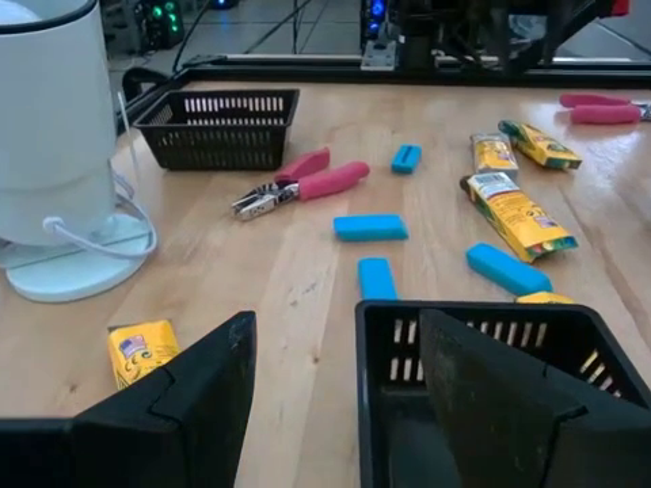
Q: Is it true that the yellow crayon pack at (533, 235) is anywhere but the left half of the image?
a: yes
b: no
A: a
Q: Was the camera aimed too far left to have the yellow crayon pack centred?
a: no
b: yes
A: b
